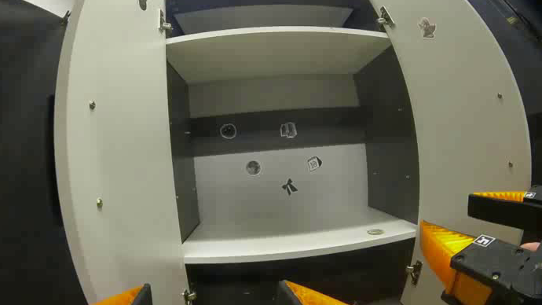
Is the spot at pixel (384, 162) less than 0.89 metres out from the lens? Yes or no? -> yes
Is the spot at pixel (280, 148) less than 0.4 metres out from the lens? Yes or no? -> no
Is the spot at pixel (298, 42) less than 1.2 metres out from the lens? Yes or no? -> yes
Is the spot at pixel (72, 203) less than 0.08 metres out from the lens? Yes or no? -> no
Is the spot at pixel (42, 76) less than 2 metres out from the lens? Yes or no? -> yes
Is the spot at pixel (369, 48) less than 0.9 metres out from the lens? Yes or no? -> yes
